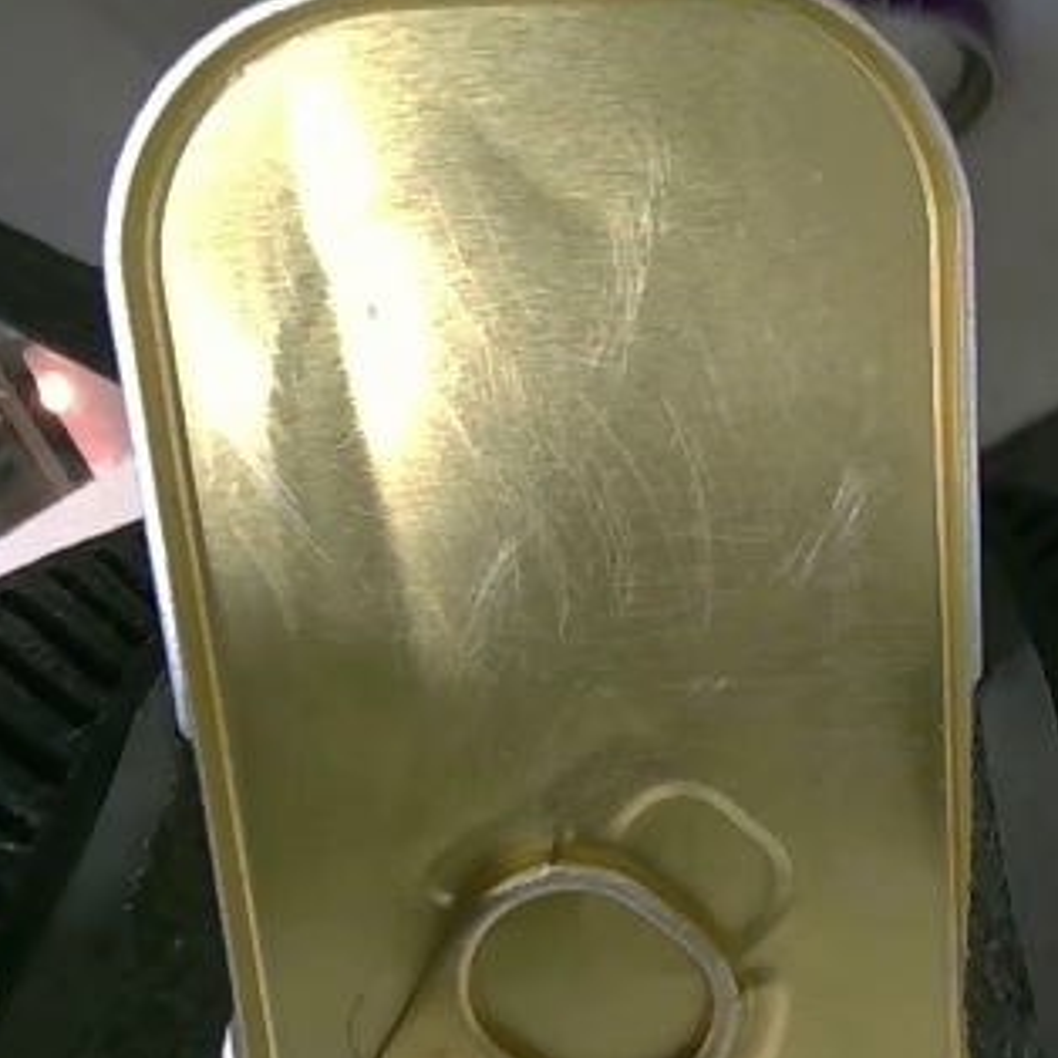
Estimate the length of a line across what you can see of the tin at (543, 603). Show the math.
Physical size ~ 5.3 cm
Edges: (163, 612), (975, 594)
Size in pixels = sqrt((975 - 163)**2 + (612 - 594)**2) = 812 px
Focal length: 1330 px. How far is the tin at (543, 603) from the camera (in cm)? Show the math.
Distance = focal length * physical size / size in pixels = 1330 * 5.3 / 812 = 8.7 cm
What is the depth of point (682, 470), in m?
0.088
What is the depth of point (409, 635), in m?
0.087
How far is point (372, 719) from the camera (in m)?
0.087
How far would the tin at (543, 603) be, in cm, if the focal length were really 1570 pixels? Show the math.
Distance = focal length * physical size / size in pixels = 1570 * 5.3 / 812 = 10.2 cm
